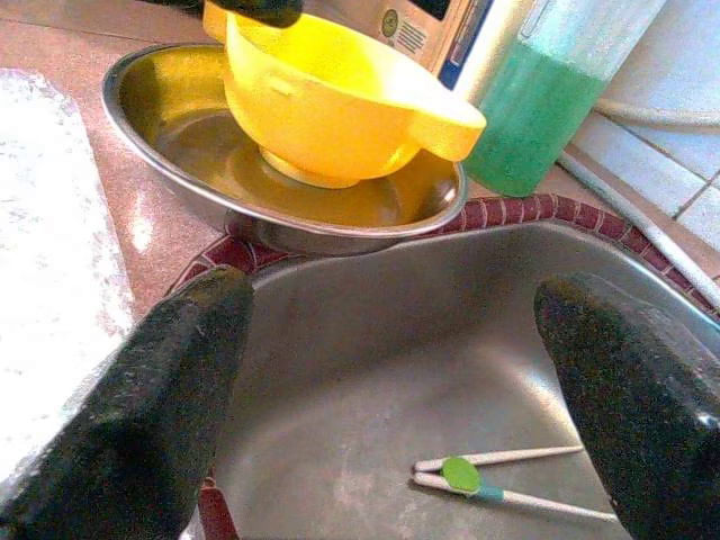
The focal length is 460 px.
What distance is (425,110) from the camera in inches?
7.47

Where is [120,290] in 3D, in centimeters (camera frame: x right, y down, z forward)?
(-6.7, 0.7, 12.6)

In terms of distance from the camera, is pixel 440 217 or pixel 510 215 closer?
pixel 440 217

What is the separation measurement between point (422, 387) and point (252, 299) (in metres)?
0.272

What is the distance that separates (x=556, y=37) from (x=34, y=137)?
9.88 inches

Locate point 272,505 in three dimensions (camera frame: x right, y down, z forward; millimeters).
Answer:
(-51, 140, 260)

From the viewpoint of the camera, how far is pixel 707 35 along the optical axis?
0.341 m

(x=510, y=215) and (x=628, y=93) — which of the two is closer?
(x=510, y=215)

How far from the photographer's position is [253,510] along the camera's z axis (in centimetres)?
25.5

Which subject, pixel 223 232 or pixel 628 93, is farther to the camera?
pixel 628 93

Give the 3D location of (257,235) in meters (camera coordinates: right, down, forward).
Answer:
(-0.039, -0.011, 0.169)

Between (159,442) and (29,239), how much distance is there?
10.1 centimetres

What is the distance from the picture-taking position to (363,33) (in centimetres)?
35.3

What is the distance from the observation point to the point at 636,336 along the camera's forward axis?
0.072 metres

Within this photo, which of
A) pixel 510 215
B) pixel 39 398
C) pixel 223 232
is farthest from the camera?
pixel 510 215

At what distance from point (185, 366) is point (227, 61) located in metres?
0.164

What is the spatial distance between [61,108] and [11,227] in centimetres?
7.9

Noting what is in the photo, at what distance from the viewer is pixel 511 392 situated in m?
0.374

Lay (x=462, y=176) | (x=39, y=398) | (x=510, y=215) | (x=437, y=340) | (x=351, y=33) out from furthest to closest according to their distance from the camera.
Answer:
(x=437, y=340) > (x=510, y=215) > (x=351, y=33) > (x=462, y=176) > (x=39, y=398)

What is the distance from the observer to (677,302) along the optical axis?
0.986 feet

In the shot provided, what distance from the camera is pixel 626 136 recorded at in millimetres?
391

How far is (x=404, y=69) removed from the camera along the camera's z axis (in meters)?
0.243

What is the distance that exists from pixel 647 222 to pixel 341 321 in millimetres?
233
